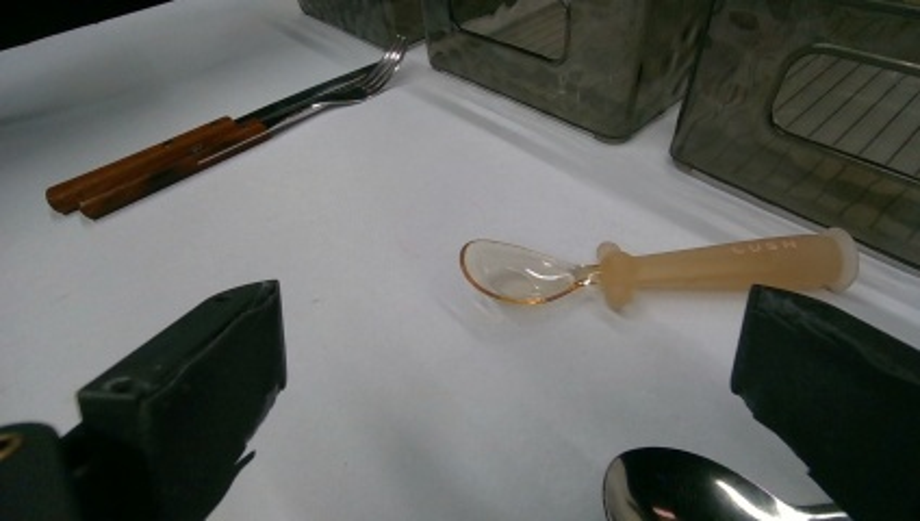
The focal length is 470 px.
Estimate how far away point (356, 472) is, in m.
0.135
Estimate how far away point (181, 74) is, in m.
0.346
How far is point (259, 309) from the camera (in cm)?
6.8
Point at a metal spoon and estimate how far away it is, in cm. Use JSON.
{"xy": [665, 485], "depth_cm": 10.8}
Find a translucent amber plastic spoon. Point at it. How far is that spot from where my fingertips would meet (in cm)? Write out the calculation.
Where the fingertips would meet: pixel (496, 288), depth ≈ 11.2 cm
Translucent amber plastic spoon: pixel (519, 276), depth ≈ 17.7 cm
Ahead = object depth - fingertip depth = 17.7 - 11.2 = 6.5 cm
Right of the fingertips ≈ 1.4 cm
Down from the fingertips ≈ -0.1 cm
Straight-line distance = √(ahead² + right² + down²) = √(6.5² + 1.4² + (-0.1)²) = 6.6 cm
